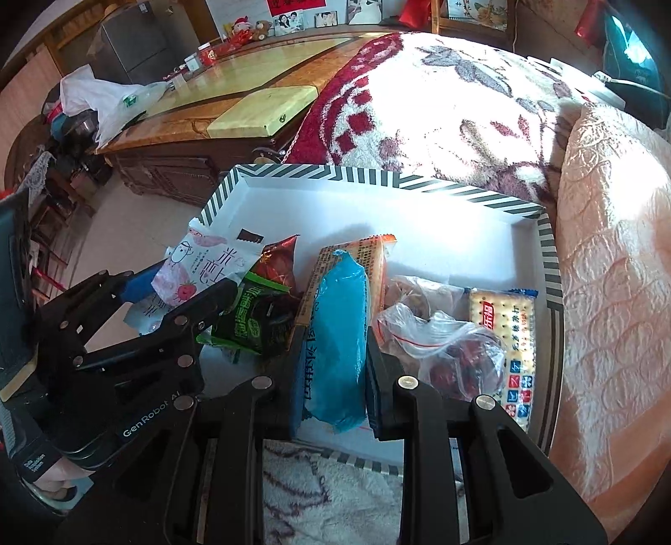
camera depth of pixel (339, 468) ... 14.1 centimeters.
pixel (220, 343) → pixel (332, 146) length ... 23.7 centimeters.
viewer distance to pixel (332, 146) ... 27.2 centimeters.
3D dist pixel (339, 468) to pixel (154, 161) ... 97.7 centimeters.
